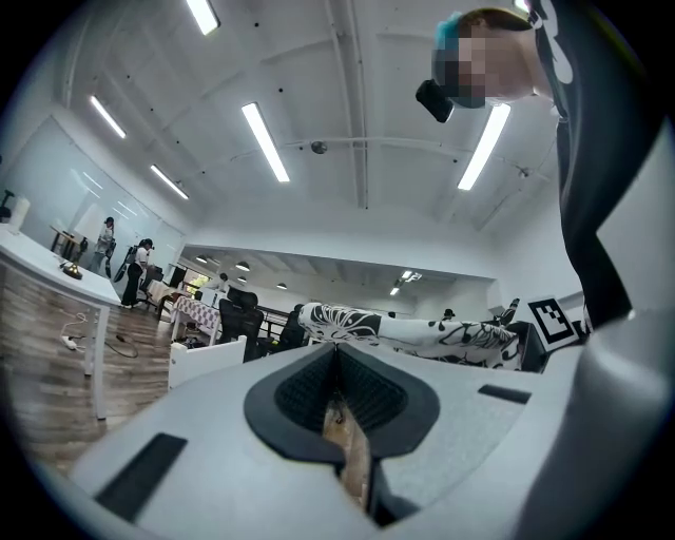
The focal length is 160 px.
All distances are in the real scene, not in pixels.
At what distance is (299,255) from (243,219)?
207.9cm

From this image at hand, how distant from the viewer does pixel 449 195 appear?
2.425 m

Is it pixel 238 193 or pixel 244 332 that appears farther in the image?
pixel 238 193

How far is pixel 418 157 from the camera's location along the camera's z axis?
2064mm

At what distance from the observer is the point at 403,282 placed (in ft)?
16.787

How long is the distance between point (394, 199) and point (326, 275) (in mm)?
3705

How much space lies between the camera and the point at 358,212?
3.293 metres

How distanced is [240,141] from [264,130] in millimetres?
1497

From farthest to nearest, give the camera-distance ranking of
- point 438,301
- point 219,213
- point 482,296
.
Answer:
point 438,301 → point 219,213 → point 482,296

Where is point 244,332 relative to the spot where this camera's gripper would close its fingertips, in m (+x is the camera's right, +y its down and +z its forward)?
(-0.930, 0.619, 1.298)

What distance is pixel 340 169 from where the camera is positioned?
8.824ft

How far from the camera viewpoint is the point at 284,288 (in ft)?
19.548

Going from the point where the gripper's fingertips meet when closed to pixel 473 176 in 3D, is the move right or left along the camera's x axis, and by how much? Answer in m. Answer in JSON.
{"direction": "right", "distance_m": 1.716}

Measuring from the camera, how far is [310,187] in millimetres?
3249

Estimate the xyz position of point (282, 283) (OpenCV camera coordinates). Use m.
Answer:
(-2.078, 0.663, 5.973)

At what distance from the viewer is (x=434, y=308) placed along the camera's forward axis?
15.637 feet

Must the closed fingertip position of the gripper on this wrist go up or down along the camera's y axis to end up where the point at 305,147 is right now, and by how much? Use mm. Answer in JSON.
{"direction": "up", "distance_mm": 2127}

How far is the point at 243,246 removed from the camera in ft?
11.503

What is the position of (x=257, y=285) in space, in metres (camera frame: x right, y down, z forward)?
(-3.176, 0.785, 6.097)

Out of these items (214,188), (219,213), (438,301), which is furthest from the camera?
(438,301)

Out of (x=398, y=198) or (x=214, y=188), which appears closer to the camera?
(x=398, y=198)

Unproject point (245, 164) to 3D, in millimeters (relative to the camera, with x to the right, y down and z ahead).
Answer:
(-1946, -2201, 2812)

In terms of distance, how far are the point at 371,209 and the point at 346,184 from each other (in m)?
0.754

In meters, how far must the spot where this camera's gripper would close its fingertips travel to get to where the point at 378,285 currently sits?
5.828

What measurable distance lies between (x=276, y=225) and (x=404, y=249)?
9.289 ft

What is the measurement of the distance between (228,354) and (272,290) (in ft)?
19.732

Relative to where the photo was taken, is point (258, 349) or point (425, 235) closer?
point (258, 349)
